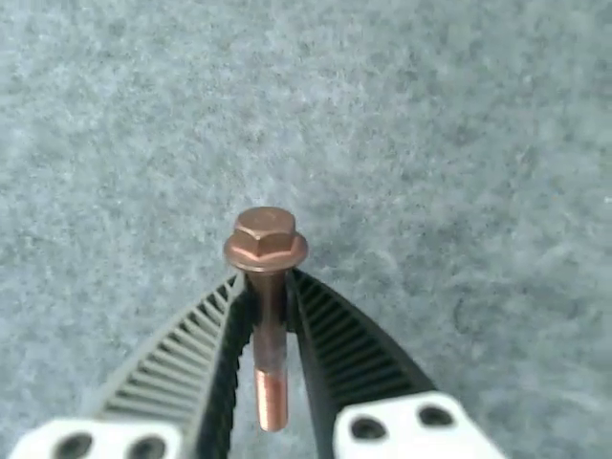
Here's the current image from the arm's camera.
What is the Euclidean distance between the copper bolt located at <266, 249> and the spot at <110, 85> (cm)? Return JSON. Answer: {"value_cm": 10.5}
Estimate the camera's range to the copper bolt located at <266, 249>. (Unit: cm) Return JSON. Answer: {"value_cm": 11.1}
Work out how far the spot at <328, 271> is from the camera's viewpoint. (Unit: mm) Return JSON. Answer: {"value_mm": 165}
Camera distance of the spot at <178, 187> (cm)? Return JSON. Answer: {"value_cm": 16.3}
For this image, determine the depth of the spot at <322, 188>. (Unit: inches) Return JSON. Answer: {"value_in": 6.5}
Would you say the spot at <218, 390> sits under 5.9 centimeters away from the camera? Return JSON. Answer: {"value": false}
